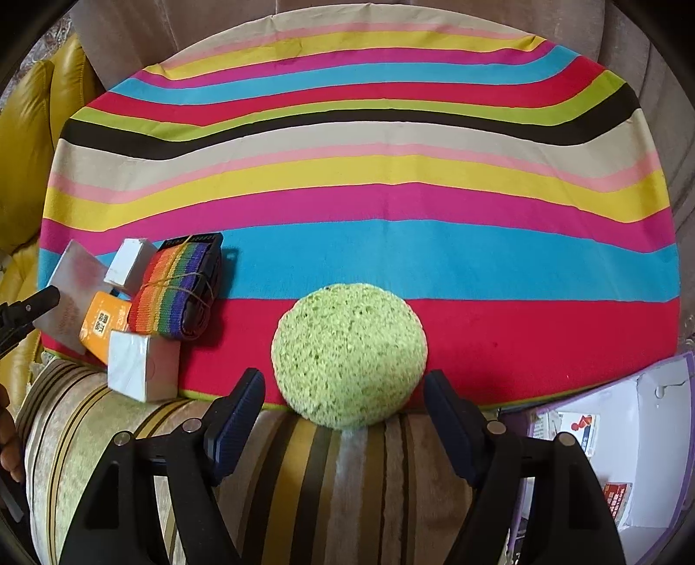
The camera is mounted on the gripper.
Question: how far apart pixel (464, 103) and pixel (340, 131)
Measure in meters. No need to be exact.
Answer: 0.20 meters

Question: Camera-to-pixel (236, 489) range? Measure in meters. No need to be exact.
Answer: 0.08 meters

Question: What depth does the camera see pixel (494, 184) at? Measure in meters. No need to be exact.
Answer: 0.20 meters

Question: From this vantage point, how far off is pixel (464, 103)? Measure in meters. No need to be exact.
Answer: 0.28 meters

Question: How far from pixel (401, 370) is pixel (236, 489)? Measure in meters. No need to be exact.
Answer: 0.09 meters

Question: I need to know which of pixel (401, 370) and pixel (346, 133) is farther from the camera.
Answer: Pixel (346, 133)

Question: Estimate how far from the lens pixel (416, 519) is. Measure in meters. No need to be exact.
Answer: 0.07 meters

